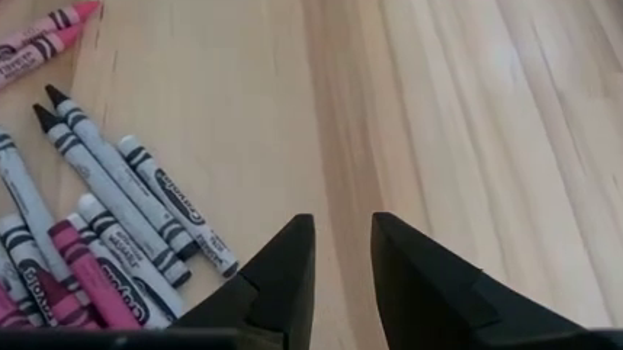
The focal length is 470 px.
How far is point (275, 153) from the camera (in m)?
0.22
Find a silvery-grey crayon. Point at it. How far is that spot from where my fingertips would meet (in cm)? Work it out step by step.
Where the fingertips would meet: at (350, 229), depth ≈ 10.9 cm
Silvery-grey crayon: at (63, 138), depth ≈ 18.3 cm
Forward = object depth − fingertip depth = 18.3 − 10.9 = 7.4 cm
Right of the fingertips ≈ -10.5 cm
Down from the fingertips ≈ -2.3 cm
Straight-line distance = √(forward² + right² + down²) = √(7.4² + (-10.5)² + (-2.3)²) = 13.0 cm
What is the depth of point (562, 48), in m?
0.32
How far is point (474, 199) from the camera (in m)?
0.24
